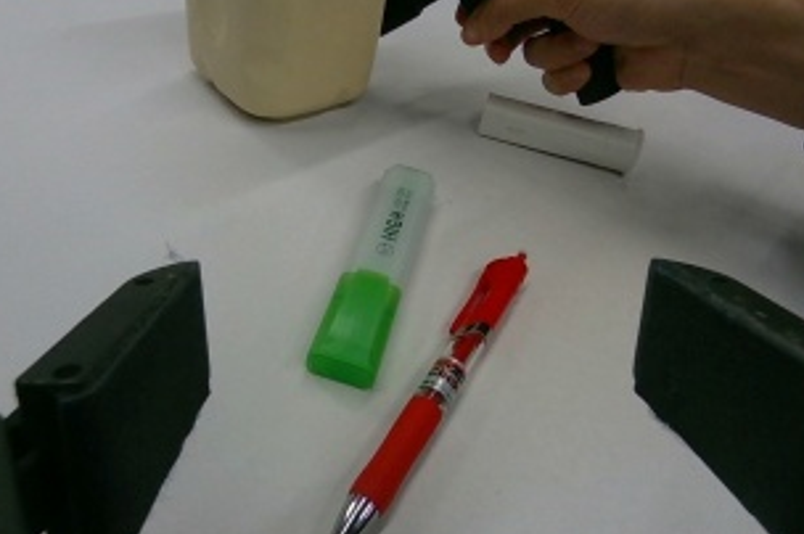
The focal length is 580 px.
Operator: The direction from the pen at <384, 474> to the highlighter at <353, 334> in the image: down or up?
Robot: up
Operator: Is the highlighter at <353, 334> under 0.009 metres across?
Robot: no
